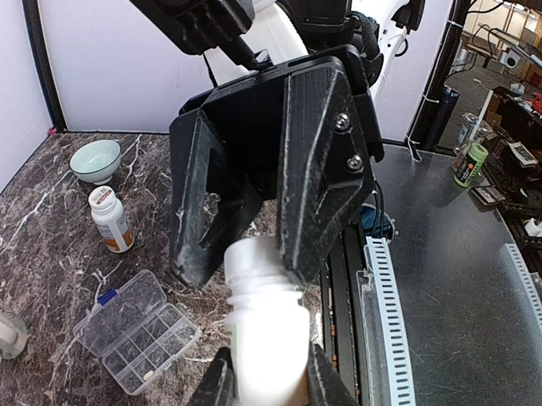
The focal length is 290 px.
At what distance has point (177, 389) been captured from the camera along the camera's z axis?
29.6 cm

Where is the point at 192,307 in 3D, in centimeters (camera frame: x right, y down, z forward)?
(-9.9, 14.3, 37.8)

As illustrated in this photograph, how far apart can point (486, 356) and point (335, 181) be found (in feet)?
1.510

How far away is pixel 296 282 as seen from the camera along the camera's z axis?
0.084 m

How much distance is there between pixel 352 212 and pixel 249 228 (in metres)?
0.371

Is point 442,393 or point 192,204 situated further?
point 442,393

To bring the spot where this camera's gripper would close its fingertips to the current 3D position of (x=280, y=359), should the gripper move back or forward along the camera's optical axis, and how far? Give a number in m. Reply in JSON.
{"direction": "back", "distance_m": 0.018}

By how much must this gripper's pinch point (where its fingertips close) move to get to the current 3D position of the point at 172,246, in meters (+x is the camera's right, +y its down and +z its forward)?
(-0.035, -0.039, 0.008)

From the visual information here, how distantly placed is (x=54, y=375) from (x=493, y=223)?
2.903 ft

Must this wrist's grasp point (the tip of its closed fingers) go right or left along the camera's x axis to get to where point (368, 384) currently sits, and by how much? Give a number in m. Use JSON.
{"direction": "right", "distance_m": 0.134}

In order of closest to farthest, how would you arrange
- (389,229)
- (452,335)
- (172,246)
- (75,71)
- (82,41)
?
(172,246) → (452,335) → (389,229) → (82,41) → (75,71)

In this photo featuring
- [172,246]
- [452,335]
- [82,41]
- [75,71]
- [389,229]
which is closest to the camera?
[172,246]

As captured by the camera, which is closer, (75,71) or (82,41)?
(82,41)

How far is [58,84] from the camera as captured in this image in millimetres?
641

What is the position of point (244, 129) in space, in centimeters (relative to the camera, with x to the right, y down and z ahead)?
(-1.0, -3.6, 13.8)

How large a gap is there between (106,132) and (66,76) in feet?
0.714

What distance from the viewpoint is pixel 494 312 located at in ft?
1.254

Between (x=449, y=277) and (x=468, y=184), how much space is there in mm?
325

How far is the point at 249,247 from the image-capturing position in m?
0.090

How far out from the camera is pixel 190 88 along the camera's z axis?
66.2cm

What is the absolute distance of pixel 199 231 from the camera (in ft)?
0.361

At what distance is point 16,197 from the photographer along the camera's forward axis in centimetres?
48.1

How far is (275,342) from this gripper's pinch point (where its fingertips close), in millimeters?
22

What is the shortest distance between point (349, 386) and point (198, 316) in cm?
22.3

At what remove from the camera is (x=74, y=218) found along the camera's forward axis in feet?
1.519

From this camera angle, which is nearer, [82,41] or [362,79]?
[362,79]

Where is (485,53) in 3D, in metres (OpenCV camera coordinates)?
(0.553, -0.376, 0.509)
